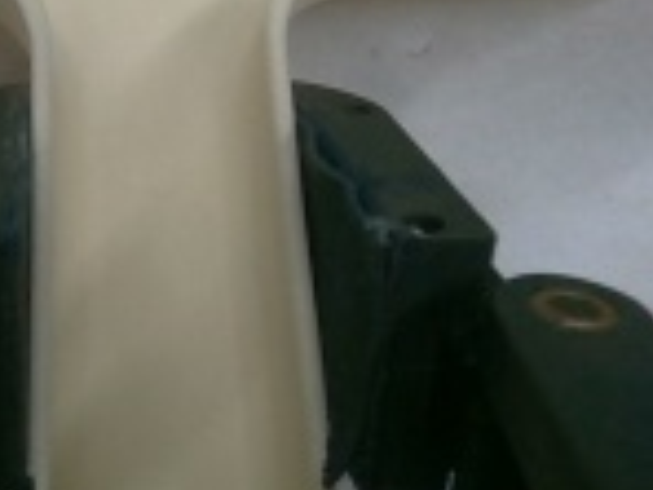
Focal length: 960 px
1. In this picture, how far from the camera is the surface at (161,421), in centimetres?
9.6 cm
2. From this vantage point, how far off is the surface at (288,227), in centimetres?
9.3 cm
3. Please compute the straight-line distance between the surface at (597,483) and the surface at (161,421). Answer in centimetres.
4.7 cm
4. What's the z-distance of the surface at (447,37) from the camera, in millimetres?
132 mm
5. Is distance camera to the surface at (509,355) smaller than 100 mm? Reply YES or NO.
YES
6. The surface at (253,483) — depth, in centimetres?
9.5 cm
